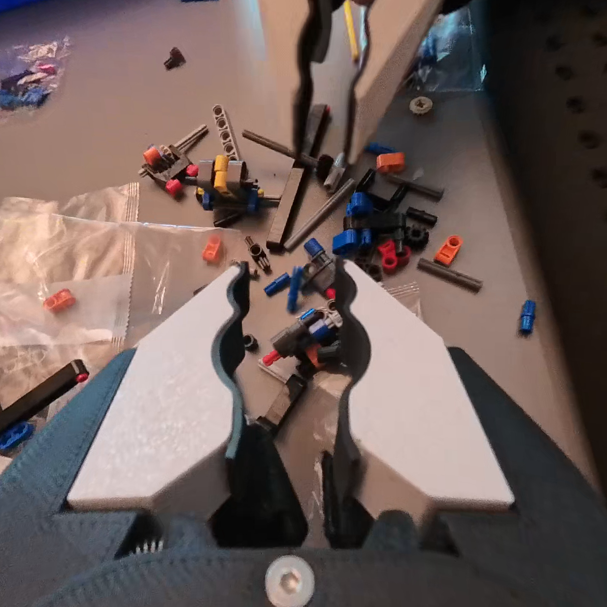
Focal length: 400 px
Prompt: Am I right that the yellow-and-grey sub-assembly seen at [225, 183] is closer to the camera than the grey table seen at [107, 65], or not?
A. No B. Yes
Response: B. Yes

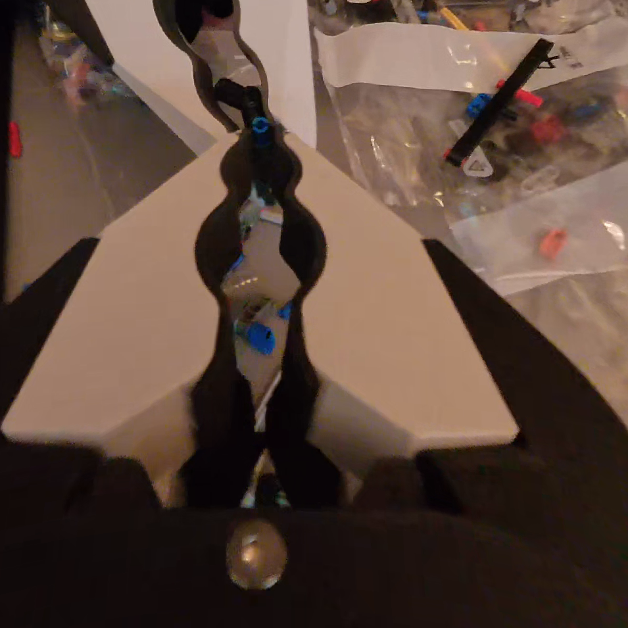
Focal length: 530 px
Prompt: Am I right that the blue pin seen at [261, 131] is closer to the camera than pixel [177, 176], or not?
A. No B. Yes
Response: A. No

